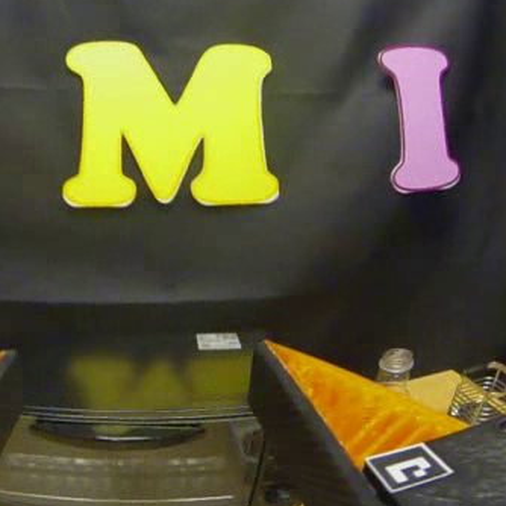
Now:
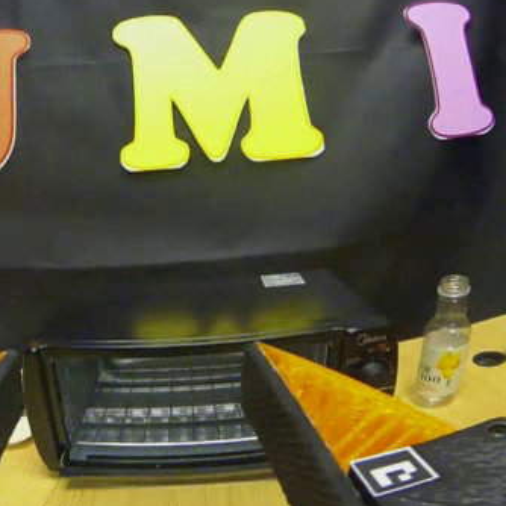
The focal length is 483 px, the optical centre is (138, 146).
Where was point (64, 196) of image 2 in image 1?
[3, 225]
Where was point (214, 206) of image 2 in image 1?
[158, 248]
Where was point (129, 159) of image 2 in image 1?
[72, 194]
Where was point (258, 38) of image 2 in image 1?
[220, 73]
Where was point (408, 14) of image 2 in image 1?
[382, 57]
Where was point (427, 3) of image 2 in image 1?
[405, 47]
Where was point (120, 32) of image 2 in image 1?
[74, 56]
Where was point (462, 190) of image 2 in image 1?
[419, 244]
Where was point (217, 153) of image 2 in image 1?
[165, 194]
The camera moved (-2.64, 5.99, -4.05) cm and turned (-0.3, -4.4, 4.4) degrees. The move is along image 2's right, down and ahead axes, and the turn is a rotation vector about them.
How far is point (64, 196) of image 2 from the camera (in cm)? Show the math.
Match in image 1: (3, 225)
Lens distortion: too large to triangulate
Depth by eye ≈ 77.9 cm
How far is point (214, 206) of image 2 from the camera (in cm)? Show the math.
Match in image 1: (158, 248)
Lens distortion: too large to triangulate
Depth by eye ≈ 77.9 cm
